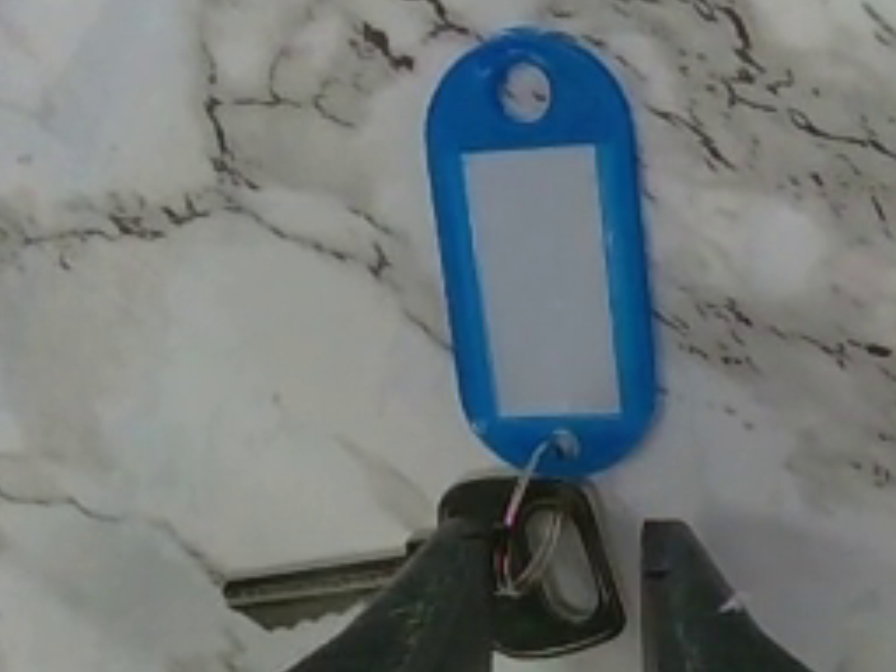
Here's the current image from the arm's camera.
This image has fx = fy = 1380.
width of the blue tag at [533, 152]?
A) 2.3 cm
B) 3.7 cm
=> A
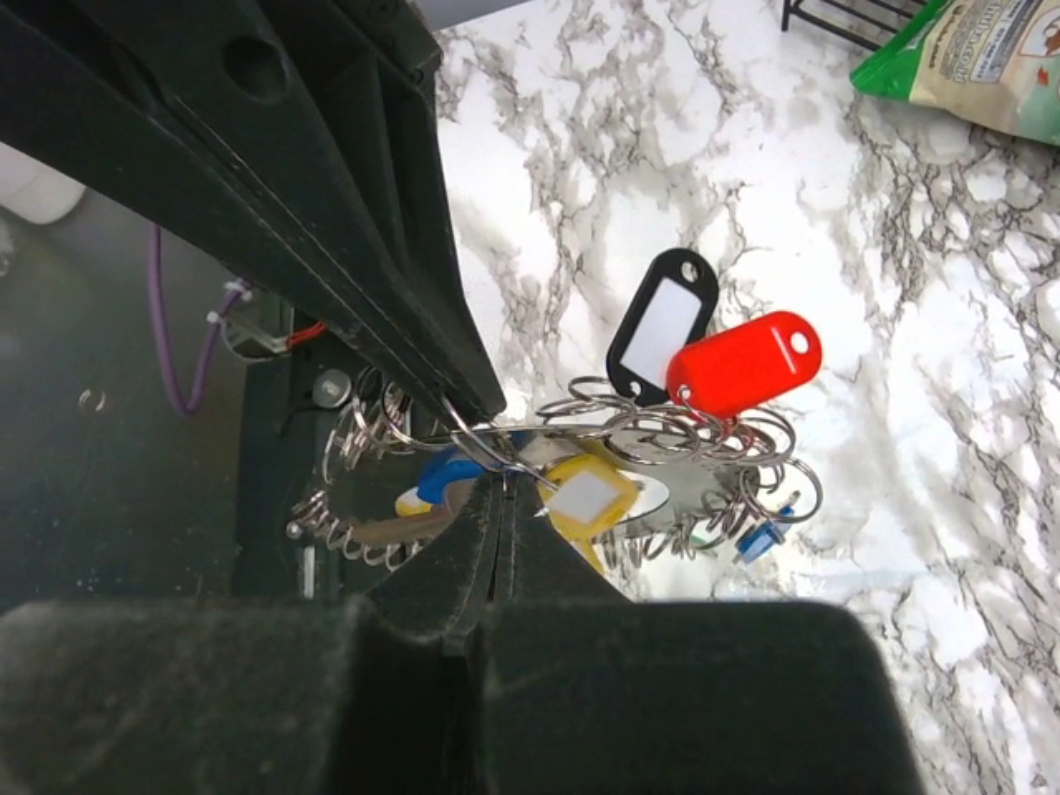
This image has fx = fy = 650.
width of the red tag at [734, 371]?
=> 2.1 cm.
